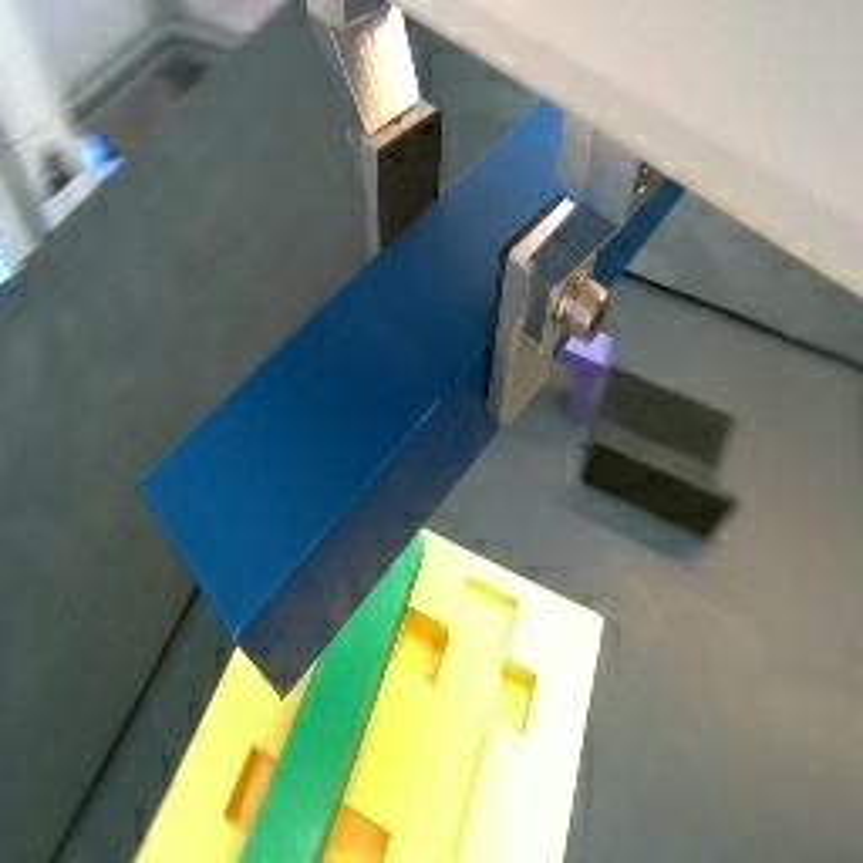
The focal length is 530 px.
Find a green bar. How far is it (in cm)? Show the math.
Pixel: (338, 760)
Edge pixels: (308, 690), (370, 715)
Size in the image = √((370 - 308)² + (715 - 690)²) = 67 px
Real size ≈ 3.9 cm
Distance = focal length × real size / size in the image = 530 × 3.9 / 67 = 30.9 cm
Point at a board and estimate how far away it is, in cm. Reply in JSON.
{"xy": [510, 726], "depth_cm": 35.3}
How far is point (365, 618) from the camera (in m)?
0.341
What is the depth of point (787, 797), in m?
0.373
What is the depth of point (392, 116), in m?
0.143
